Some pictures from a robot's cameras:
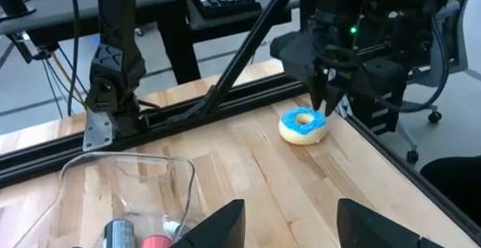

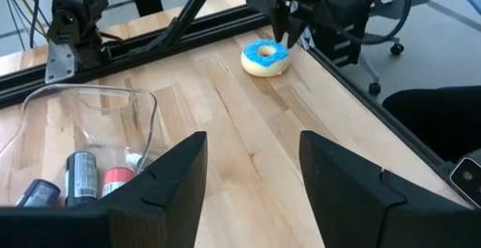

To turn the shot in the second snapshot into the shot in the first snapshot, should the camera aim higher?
Yes
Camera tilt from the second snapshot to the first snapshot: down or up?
Up
